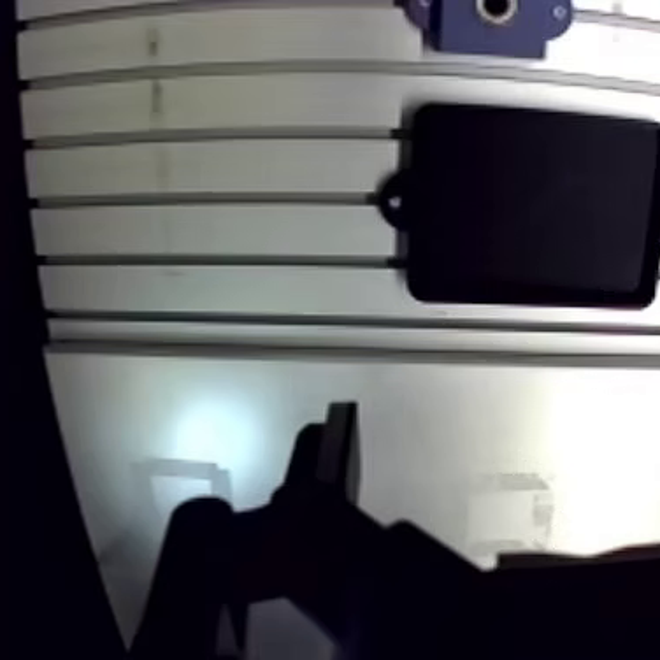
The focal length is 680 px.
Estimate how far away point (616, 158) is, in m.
0.48
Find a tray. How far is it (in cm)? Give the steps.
Location: (541, 200)
Edge pixels: (526, 304), (533, 110)
Apparent span = sqrt((533 - 526)^2 + (304 - 110)^2) = 194 px
True span ≈ 15.0 cm
Distance = focal length * true span / apparent span = 680 * 15.0 / 194 = 52.6 cm
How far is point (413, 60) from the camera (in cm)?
45.9
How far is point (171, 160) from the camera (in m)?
0.49
